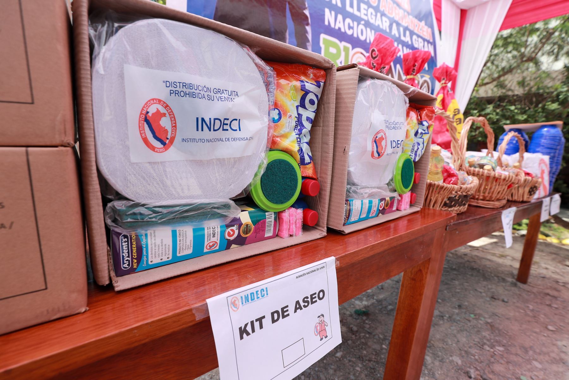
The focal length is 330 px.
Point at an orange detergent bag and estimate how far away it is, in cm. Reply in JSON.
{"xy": [295, 111], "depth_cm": 56.7}
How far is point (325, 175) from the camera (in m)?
0.601
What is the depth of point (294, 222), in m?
0.583
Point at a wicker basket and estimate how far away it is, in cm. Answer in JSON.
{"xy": [448, 191], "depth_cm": 92.3}
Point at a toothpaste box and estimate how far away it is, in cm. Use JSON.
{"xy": [187, 241], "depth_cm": 46.8}
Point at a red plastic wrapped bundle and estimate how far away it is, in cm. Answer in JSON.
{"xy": [446, 106], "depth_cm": 138.5}
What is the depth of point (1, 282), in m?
0.321
